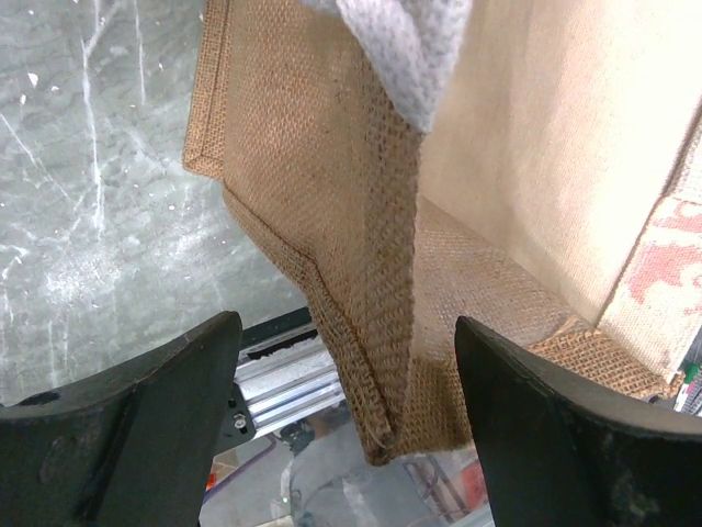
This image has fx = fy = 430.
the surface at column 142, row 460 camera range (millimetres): 80
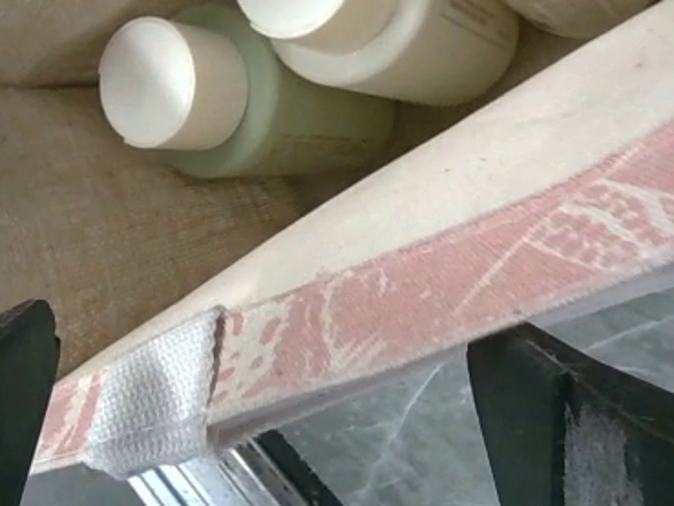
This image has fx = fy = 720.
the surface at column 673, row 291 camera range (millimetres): 327
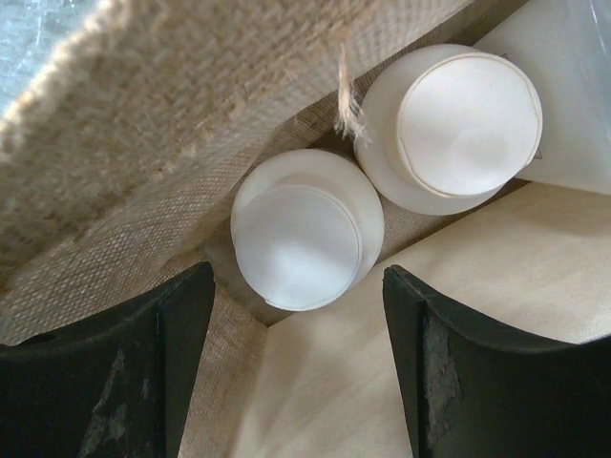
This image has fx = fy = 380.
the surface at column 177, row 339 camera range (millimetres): 113
